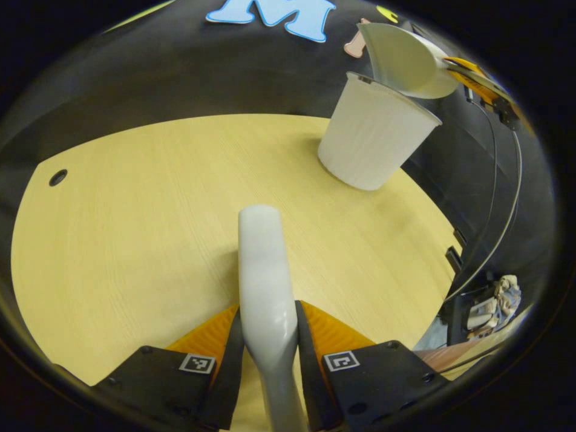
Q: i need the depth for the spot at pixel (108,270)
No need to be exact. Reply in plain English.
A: Seen from the camera, the spot at pixel (108,270) lies at a depth of 0.15 m.
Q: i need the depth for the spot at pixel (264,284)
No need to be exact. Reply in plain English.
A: Seen from the camera, the spot at pixel (264,284) lies at a depth of 0.12 m.
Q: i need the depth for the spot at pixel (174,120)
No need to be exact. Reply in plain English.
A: Seen from the camera, the spot at pixel (174,120) lies at a depth of 0.37 m.
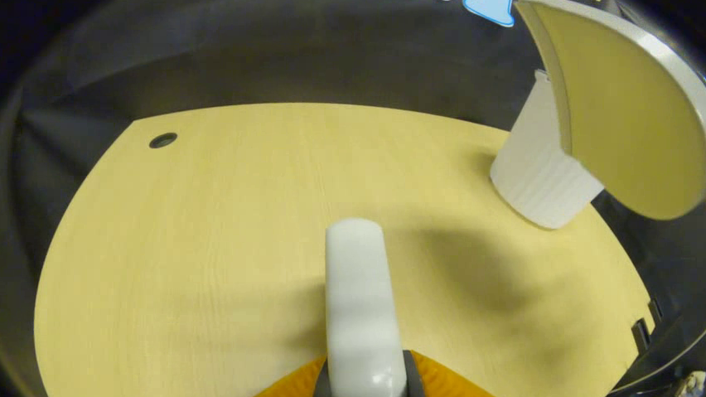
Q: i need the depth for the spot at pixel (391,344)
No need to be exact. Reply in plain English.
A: Seen from the camera, the spot at pixel (391,344) lies at a depth of 0.11 m.
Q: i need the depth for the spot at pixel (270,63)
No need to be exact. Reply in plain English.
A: Seen from the camera, the spot at pixel (270,63) lies at a depth of 0.42 m.
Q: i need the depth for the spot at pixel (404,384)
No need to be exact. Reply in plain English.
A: Seen from the camera, the spot at pixel (404,384) lies at a depth of 0.09 m.
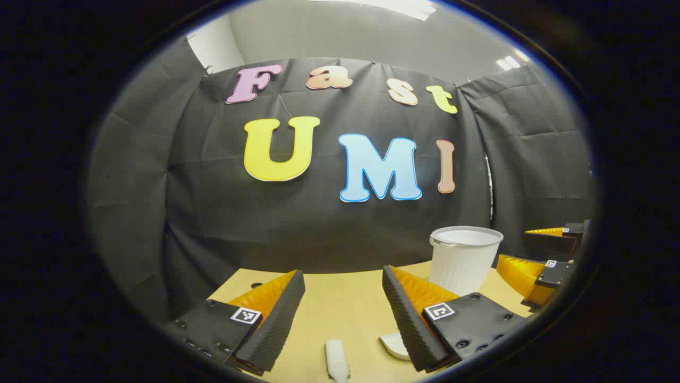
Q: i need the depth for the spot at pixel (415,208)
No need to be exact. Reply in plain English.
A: Seen from the camera, the spot at pixel (415,208) lies at a depth of 0.69 m.
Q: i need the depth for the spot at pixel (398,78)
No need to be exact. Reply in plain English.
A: Seen from the camera, the spot at pixel (398,78) lies at a depth of 0.71 m.
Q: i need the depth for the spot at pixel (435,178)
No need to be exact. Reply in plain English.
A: Seen from the camera, the spot at pixel (435,178) lies at a depth of 0.70 m.
